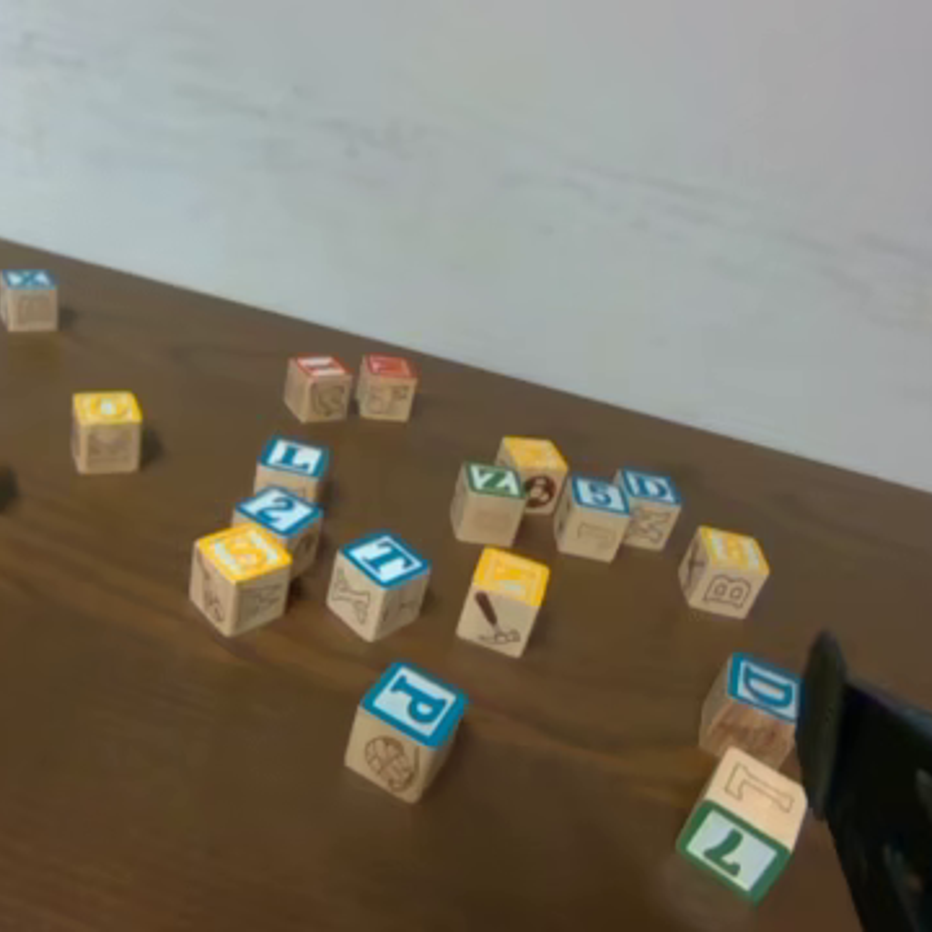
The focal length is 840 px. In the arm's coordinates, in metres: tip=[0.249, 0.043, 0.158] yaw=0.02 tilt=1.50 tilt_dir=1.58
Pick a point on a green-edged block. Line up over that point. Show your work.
Green-edged block: at (728, 850)
Where the gripper would land: below the image
Offset right in the image ≈ 0.148 m
Offset up in the image ≈ 0.120 m
Image right, in the arm's axes = (cos(yaw), sin(yaw)) = (cos(0.02), sin(0.02)) = (1.000, 0.020)
Image up, in the arm's axes = (-sin(yaw), cos(yaw)) = (-0.020, 1.000)
Move = offset right · image right + offset up · image up = 0.148 · (1.000, 0.020) + 0.120 · (-0.020, 1.000) = (0.146, 0.123) m
New position = tip + move = (0.249, 0.043) + (0.146, 0.123) = (0.395, 0.166) m
Length of the move = √(0.146² + 0.123²) = 0.191 m
Already lined up (within 0.02 m)? 0.191 ≥ 0.02, so no
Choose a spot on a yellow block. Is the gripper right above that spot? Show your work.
Yellow block: at (511, 573)
Where the gripper would land: below the image
Offset right in the image ≈ 0.082 m
Offset up in the image ≈ 0.230 m
Image right, in the arm's axes = (cos(yaw), sin(yaw)) = (cos(0.02), sin(0.02)) = (1.000, 0.020)
Image up, in the arm's axes = (-sin(yaw), cos(yaw)) = (-0.020, 1.000)
Move = offset right · image right + offset up · image up = 0.082 · (1.000, 0.020) + 0.230 · (-0.020, 1.000) = (0.077, 0.232) m
New position = tip + move = (0.249, 0.043) + (0.077, 0.232) = (0.326, 0.275) m
Length of the move = √(0.077² + 0.232²) = 0.244 m
Lined up (within 0.02 m)? 0.244 ≥ 0.02, so no
